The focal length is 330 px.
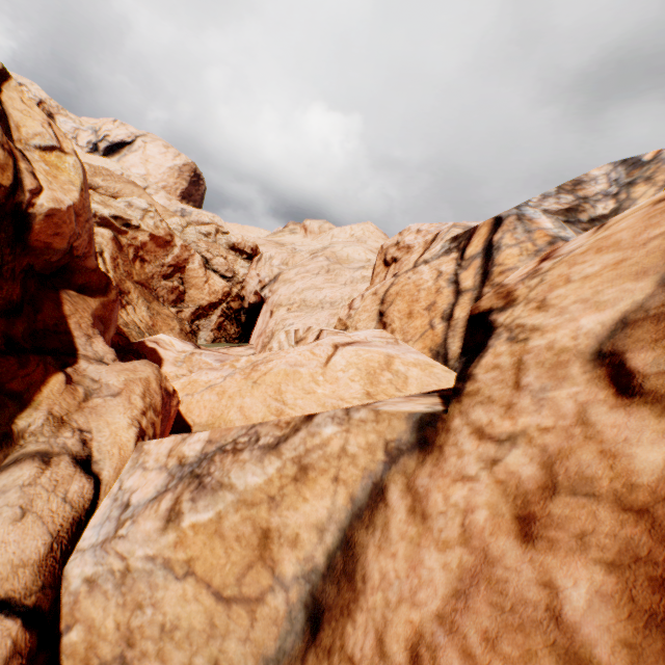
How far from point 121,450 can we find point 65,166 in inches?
343

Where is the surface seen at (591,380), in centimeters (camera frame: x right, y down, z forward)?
(245, 46, 315)

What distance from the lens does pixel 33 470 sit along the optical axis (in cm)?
562

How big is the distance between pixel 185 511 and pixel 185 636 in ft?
5.25

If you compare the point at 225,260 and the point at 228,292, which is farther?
the point at 225,260

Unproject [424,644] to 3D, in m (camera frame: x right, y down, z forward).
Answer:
(0.78, 2.64, 2.82)

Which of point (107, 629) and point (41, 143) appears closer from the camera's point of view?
point (107, 629)

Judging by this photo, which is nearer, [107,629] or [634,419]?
[634,419]

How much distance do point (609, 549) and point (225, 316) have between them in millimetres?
29672

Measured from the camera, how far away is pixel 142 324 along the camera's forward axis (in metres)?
21.9

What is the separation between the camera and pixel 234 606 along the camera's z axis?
4.73 metres

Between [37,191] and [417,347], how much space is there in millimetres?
12150

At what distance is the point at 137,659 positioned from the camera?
4.79 m

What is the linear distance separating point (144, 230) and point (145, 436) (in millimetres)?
20021

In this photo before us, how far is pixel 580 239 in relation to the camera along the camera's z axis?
223 inches

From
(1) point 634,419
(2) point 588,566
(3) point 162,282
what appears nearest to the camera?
(2) point 588,566

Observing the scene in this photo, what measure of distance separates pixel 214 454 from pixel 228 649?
268 cm

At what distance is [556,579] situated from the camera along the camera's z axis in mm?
2369

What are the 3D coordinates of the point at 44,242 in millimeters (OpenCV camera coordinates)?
(-7256, -2262, 8367)

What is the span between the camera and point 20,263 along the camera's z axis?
7.95 meters

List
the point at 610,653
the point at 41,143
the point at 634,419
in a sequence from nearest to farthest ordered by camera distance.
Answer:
1. the point at 610,653
2. the point at 634,419
3. the point at 41,143

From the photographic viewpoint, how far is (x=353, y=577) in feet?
13.8

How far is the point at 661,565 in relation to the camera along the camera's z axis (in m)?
1.95
